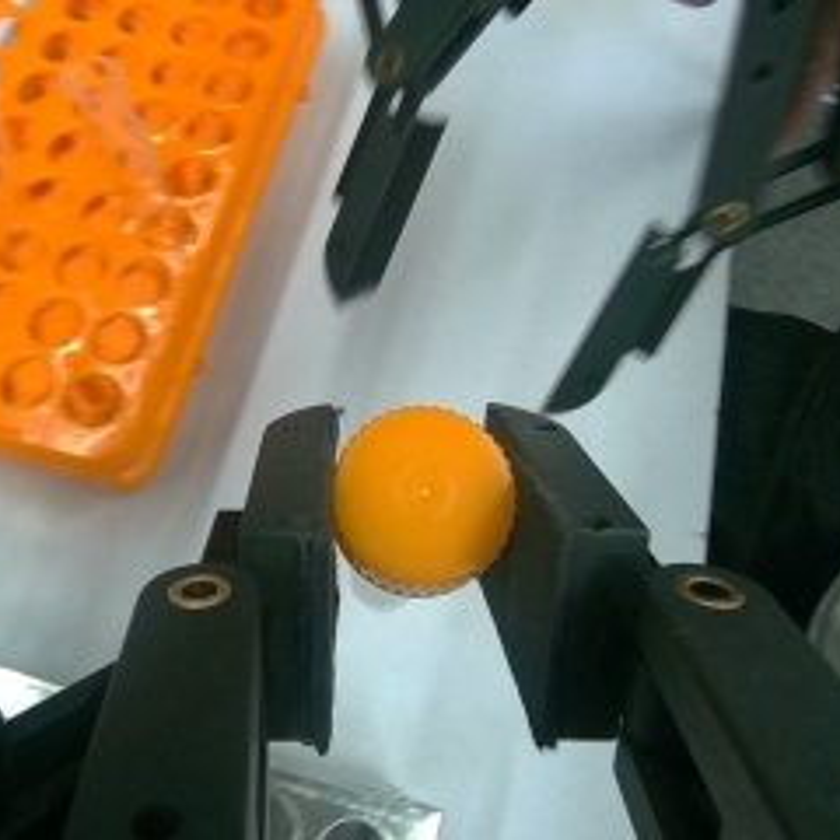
Tell me if the orange-capped tube located at x=425, y=481 would slide into a 3 cm opening without touching the sides. (Y/N)
Y.
closer one? the orange-capped tube located at x=425, y=481 / the orange rack
Looks like the orange-capped tube.
